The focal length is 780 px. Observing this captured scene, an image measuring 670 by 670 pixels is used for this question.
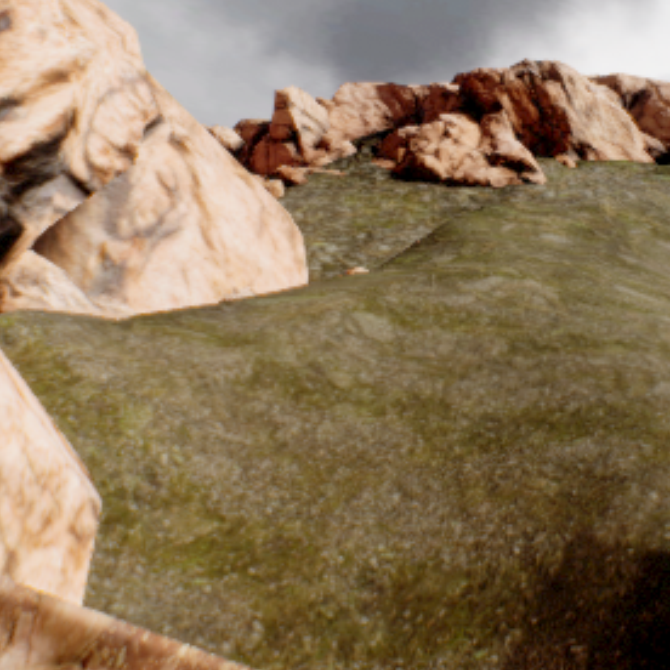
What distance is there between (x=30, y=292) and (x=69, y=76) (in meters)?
3.49

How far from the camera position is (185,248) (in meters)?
18.8

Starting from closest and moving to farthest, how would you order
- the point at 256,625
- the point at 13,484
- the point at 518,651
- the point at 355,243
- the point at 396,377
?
the point at 518,651
the point at 13,484
the point at 256,625
the point at 396,377
the point at 355,243

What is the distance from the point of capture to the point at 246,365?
12807 mm

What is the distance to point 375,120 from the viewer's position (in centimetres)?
7546

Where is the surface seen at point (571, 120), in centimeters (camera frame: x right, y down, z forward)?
(2170, -1961, 6683)

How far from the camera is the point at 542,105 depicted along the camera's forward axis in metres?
67.2

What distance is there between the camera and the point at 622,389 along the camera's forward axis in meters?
11.2

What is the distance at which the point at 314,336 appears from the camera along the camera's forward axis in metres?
14.0

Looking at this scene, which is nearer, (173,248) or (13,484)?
(13,484)

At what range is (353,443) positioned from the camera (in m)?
11.1

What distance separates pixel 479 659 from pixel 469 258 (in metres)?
15.8

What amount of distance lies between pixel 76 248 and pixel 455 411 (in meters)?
8.45

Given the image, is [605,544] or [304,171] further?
[304,171]

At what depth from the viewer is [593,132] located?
6841cm

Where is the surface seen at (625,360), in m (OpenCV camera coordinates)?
(4.75, 0.41, 12.41)

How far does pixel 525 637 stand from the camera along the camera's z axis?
23.6ft

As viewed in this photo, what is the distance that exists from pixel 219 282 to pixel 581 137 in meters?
56.4

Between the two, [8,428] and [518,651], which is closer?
[518,651]

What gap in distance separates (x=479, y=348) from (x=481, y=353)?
20 cm

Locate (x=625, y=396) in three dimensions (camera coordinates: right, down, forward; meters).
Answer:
(4.16, 0.87, 10.96)

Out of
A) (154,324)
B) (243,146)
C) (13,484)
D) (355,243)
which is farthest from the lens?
(243,146)

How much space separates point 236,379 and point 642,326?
24.9 feet
